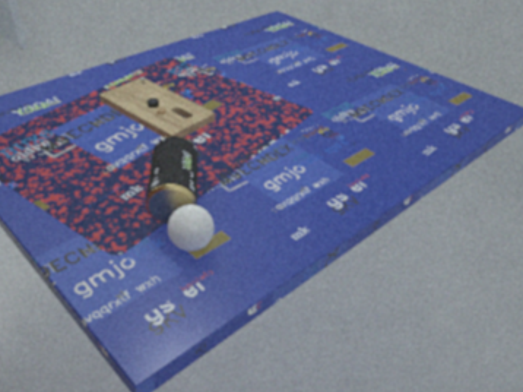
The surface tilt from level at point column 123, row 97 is 1 deg.
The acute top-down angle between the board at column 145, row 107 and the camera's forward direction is 51 deg.
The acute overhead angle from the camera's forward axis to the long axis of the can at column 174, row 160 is 7 deg.
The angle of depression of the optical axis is 39 deg.
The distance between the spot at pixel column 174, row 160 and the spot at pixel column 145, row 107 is 24.8 cm.
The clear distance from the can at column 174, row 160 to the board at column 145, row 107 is 8.0 cm.
